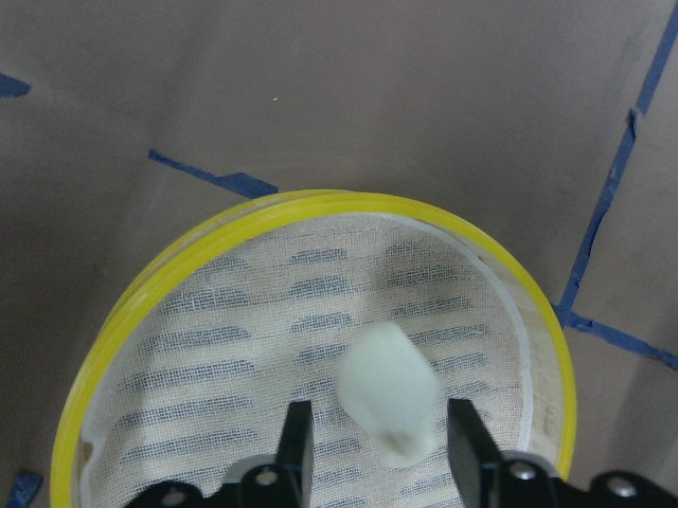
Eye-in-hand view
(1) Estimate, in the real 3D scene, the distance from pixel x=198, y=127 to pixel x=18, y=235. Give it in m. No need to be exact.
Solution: 0.09
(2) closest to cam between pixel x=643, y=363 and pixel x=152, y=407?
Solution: pixel x=152, y=407
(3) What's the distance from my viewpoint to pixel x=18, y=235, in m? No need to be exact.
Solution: 0.21
